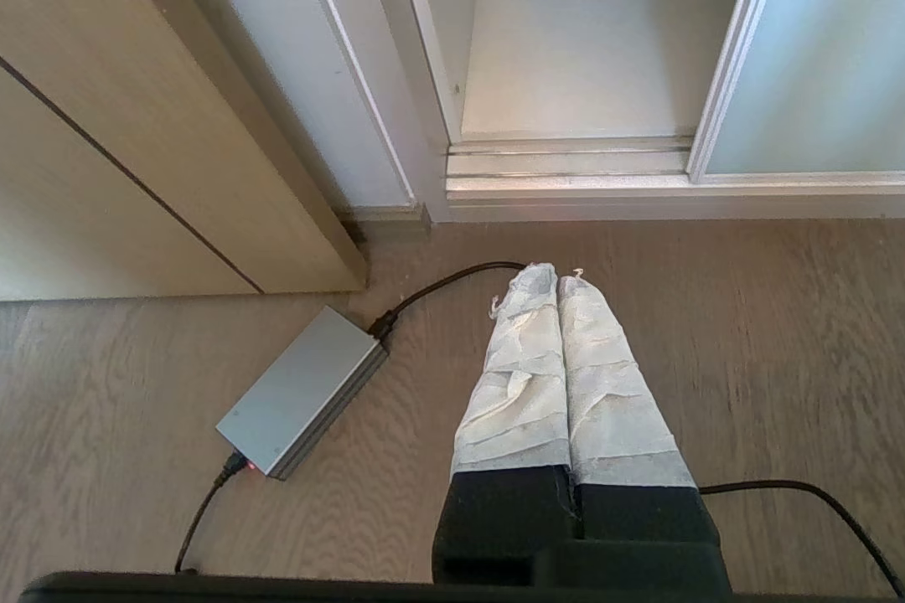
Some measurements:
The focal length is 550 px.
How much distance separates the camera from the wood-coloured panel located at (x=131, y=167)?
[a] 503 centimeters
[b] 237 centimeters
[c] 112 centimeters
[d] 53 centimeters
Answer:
d
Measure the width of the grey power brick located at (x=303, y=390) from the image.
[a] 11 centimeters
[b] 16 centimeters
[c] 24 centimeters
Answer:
a
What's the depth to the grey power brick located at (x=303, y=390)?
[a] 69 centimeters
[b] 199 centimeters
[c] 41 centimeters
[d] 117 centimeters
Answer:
a
